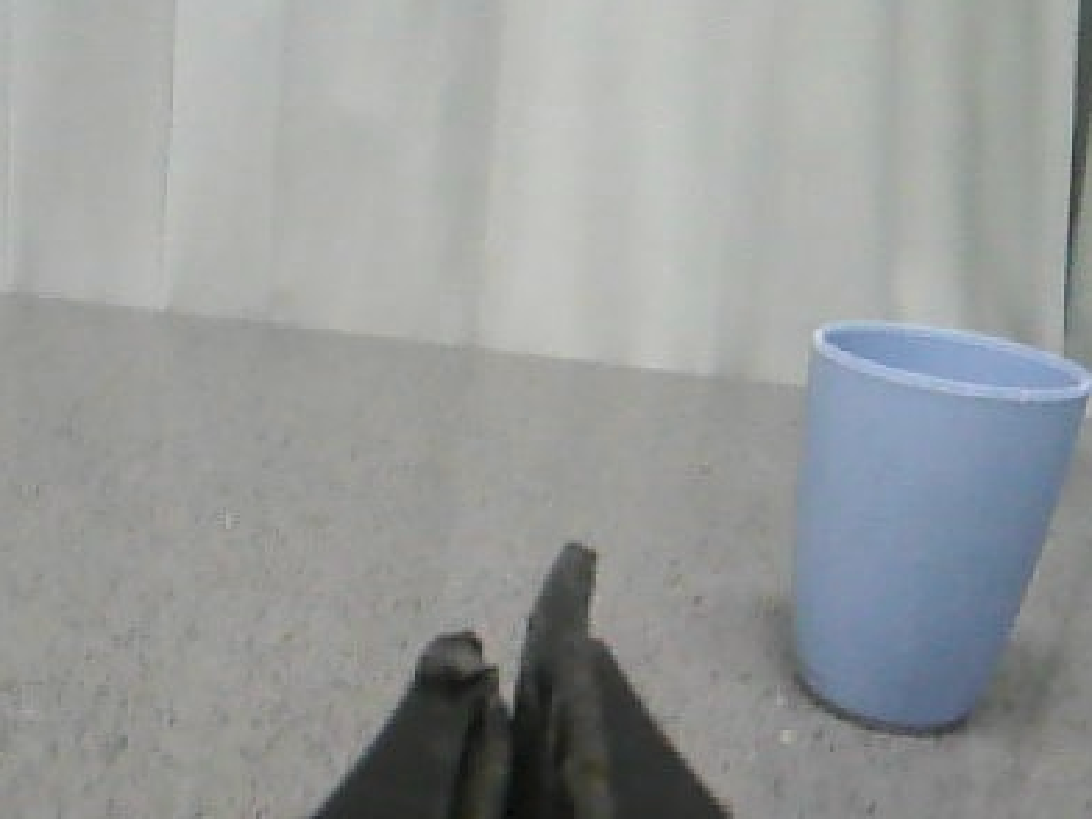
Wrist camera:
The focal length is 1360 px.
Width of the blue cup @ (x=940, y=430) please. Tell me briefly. Width-wise, the blue cup @ (x=940, y=430) comes in at 6.8 cm.
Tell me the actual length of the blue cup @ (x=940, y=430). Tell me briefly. Taking its longest dimension, the blue cup @ (x=940, y=430) measures about 12.5 cm.
